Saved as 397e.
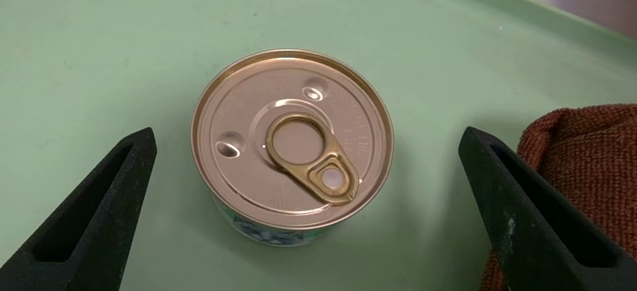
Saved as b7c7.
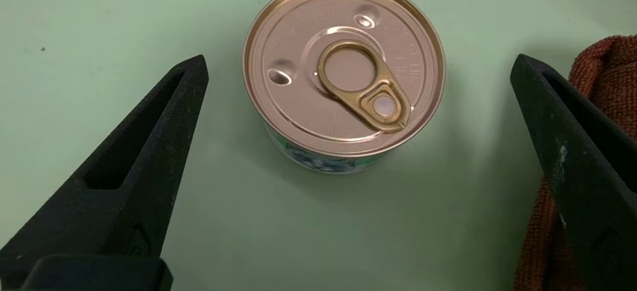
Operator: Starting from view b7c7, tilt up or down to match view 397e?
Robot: up
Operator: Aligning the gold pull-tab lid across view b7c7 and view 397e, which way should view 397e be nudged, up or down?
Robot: up
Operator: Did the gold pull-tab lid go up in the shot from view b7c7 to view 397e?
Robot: no
